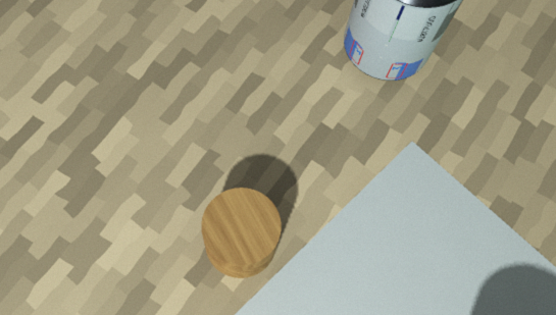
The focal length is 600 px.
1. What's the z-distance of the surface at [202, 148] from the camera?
Roughly 47.8 centimetres from the viewpoint.
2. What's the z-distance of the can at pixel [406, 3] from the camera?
Roughly 41.1 centimetres from the viewpoint.
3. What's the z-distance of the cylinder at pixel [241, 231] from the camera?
Roughly 40.3 centimetres from the viewpoint.
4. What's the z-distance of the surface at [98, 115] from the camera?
Roughly 48.2 centimetres from the viewpoint.
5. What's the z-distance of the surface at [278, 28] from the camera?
Roughly 52.2 centimetres from the viewpoint.
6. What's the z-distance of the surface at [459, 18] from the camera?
Roughly 53.6 centimetres from the viewpoint.
